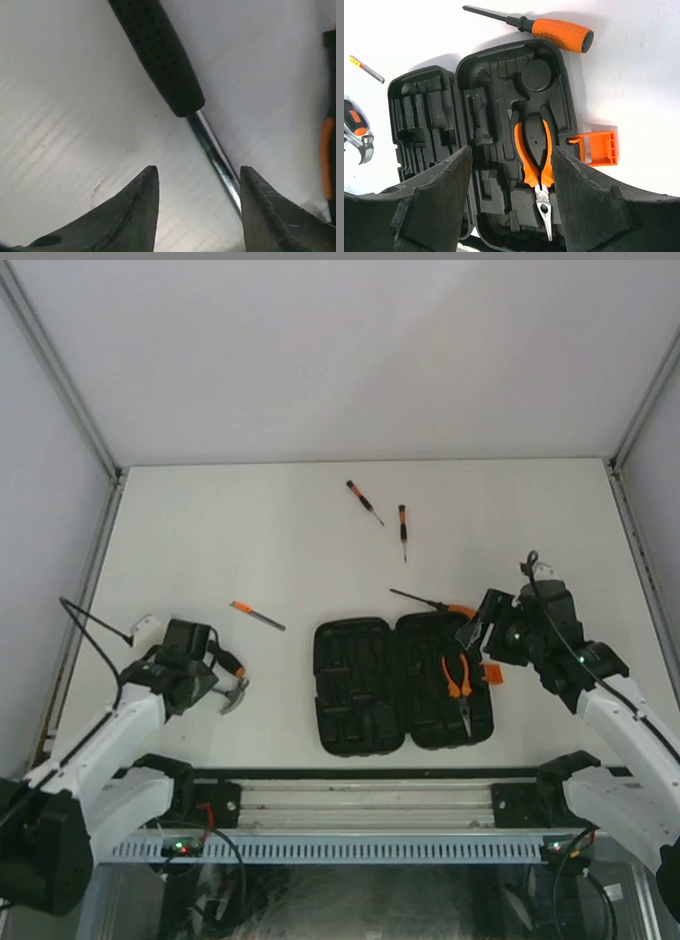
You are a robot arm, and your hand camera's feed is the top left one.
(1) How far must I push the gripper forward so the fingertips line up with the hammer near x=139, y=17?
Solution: 3.9cm.
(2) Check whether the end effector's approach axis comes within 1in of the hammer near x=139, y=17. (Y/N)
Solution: N.
